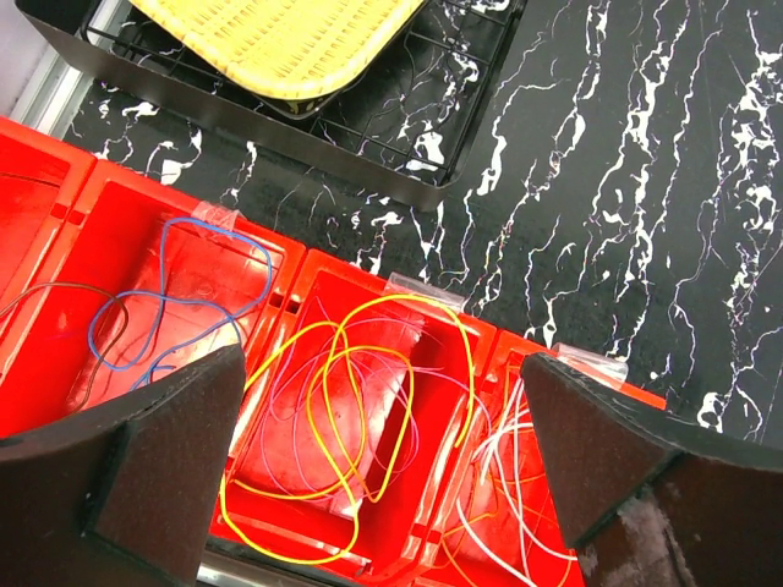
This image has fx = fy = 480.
From the fingertips, the distance to the red tray located at [311, 531] comes to 196 millimetres.
